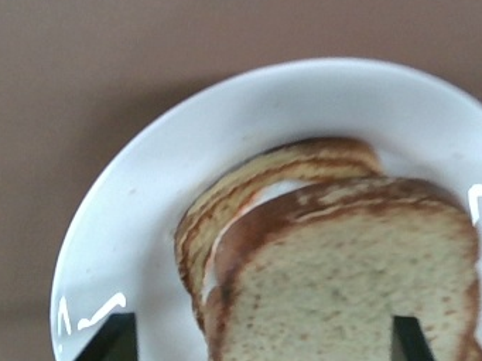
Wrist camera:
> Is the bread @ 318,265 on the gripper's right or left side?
Right, judging by the image.
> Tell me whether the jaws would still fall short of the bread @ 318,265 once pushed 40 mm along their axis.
no
